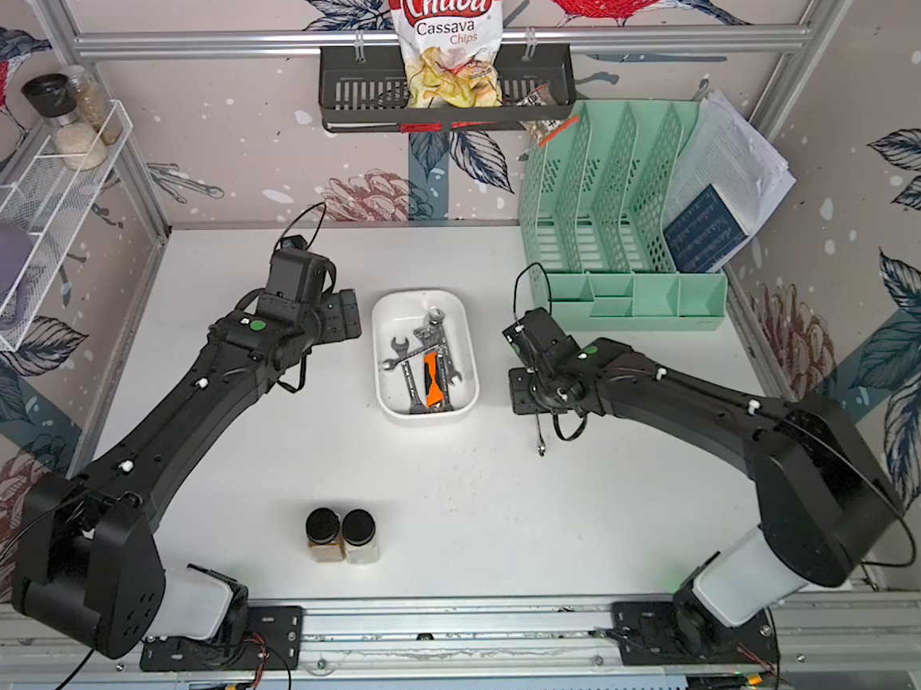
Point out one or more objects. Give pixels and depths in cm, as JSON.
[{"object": "small silver open-end wrench", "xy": [393, 363], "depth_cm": 100.5}, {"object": "white plastic storage box", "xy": [425, 346], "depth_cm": 102.5}, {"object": "long silver combination wrench", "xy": [415, 408], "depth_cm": 96.2}, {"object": "dark blue notebook", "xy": [707, 229], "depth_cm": 104.0}, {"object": "brown spice jar black lid", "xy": [323, 526], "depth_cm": 74.6}, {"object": "green plastic file organizer", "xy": [595, 257], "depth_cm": 117.9}]
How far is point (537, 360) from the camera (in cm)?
70.5
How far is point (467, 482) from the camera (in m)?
0.884
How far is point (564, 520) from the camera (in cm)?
84.6
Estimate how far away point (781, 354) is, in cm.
105.9
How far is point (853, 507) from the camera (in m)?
0.462
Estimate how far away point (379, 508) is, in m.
0.857
